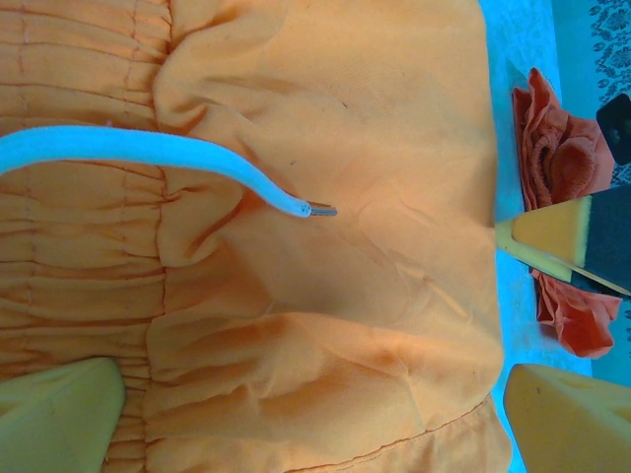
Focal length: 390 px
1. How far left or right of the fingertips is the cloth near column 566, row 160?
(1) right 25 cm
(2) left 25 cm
(1) right 25 cm
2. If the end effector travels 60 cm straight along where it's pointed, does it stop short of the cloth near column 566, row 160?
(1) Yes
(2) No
(2) No
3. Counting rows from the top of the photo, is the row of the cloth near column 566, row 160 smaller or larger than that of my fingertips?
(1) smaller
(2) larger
(1) smaller
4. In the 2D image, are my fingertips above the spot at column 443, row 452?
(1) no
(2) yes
(2) yes
